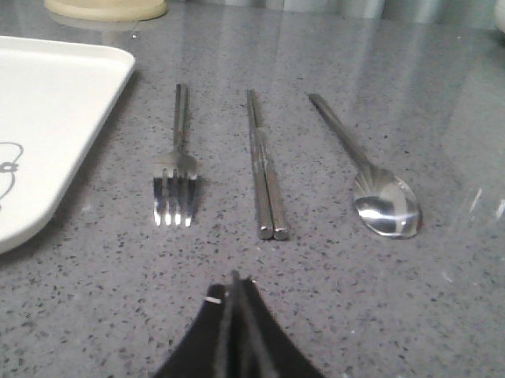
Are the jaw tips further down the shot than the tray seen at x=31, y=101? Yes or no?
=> Yes.
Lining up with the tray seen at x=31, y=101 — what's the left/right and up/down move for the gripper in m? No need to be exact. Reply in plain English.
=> For a straight-on approach to the tray, shift the end effector 0.14 m left and 0.03 m up.
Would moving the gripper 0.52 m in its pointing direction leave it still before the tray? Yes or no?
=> No
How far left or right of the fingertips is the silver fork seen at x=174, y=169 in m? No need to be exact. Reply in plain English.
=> I need to move sideways to line up with the silver fork seen at x=174, y=169, and the move is 0.03 m left.
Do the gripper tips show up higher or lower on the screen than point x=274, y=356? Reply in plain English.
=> In the frame, the gripper tips appear higher than point x=274, y=356.
